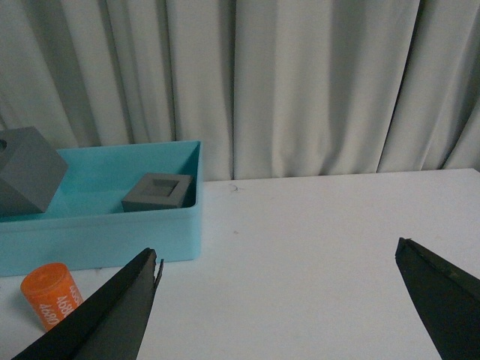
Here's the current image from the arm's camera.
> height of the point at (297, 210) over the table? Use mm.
About 0 mm.
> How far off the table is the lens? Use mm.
About 338 mm.
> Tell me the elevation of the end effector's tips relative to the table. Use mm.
About 266 mm.
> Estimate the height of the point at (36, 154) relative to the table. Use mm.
About 144 mm.
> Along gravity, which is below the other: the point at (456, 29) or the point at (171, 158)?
The point at (171, 158).
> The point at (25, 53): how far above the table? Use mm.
About 271 mm.
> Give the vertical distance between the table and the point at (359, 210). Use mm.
About 0 mm.
